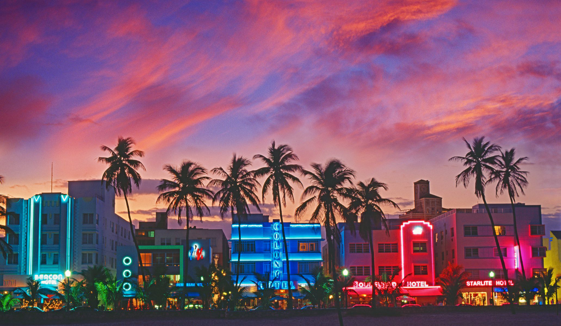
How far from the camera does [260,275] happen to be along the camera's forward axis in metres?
69.9

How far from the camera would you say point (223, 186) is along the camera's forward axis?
74.4m

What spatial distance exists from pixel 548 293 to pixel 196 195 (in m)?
40.5

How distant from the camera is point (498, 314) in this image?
56812mm

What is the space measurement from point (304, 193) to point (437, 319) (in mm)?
21147

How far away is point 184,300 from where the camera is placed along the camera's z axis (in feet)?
225

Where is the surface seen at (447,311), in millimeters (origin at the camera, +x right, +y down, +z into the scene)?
(15556, 13849, 59031)

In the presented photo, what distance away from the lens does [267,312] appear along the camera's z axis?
56.1 meters

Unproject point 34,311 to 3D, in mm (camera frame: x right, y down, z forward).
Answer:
(-21208, 12798, 54750)

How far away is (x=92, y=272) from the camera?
6412 cm

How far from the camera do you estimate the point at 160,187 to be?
73.5 meters

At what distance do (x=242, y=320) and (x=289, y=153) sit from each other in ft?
73.8

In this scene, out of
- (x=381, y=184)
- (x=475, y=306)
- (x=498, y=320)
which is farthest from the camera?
(x=381, y=184)

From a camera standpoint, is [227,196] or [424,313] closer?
[424,313]

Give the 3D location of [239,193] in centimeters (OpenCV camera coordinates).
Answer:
(-471, 352, 7375)

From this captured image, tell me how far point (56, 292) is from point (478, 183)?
45.9m

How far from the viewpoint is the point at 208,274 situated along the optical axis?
6700 centimetres

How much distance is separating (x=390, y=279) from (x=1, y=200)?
38048 mm

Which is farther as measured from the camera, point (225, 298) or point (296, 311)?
point (225, 298)

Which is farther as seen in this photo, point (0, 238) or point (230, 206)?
point (230, 206)

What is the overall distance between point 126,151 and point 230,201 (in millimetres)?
13189

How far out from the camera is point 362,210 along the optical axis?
2916 inches

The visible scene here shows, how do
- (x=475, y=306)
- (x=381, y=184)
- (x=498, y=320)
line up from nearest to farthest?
(x=498, y=320), (x=475, y=306), (x=381, y=184)
